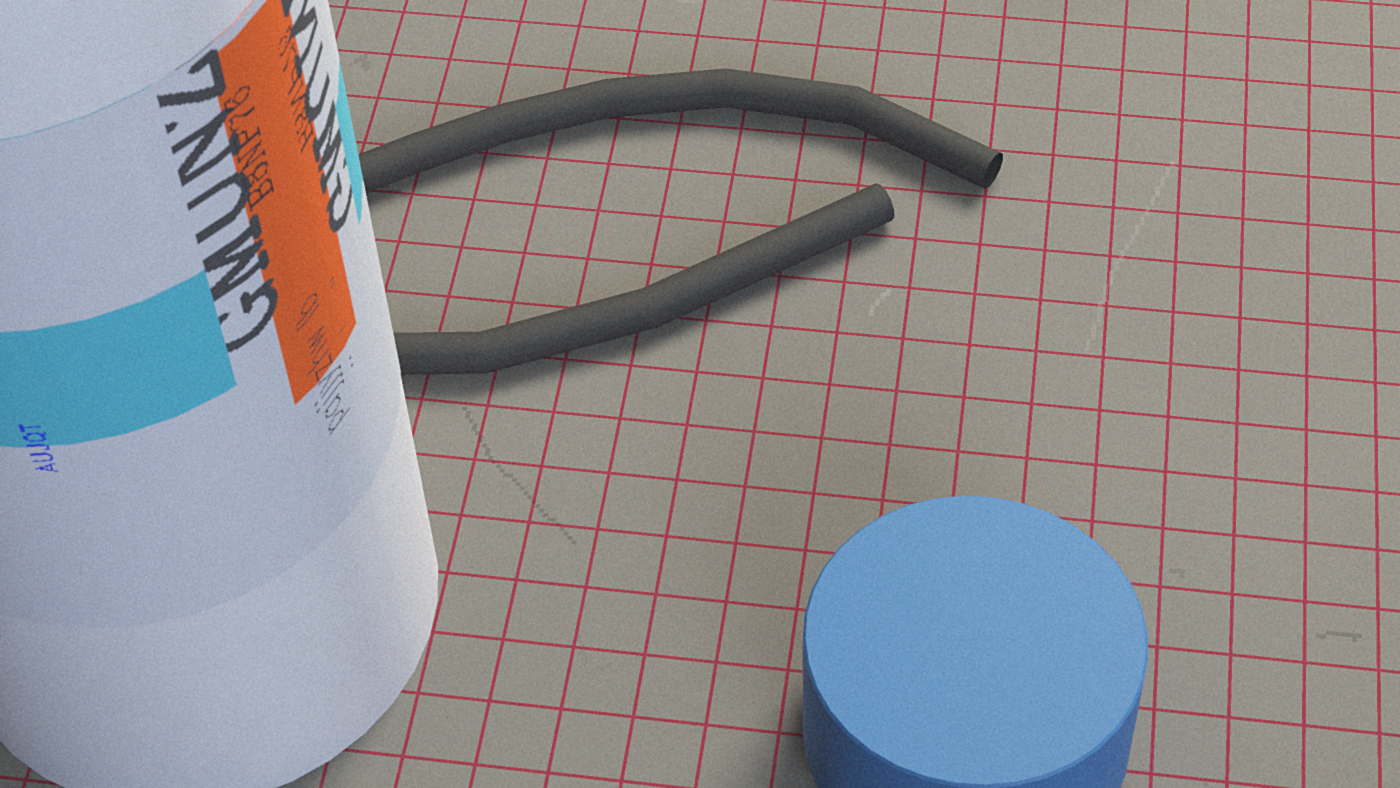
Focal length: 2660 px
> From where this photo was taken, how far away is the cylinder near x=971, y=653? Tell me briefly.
30 cm from the camera.
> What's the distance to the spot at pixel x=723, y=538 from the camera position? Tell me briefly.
34 cm, roughly.
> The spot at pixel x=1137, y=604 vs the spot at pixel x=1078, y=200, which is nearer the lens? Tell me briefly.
Closer: the spot at pixel x=1137, y=604
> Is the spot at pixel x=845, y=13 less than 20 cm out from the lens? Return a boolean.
false
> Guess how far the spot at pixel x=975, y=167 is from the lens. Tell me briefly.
Its depth is about 37 cm.
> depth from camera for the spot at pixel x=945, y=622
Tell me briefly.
30 cm.
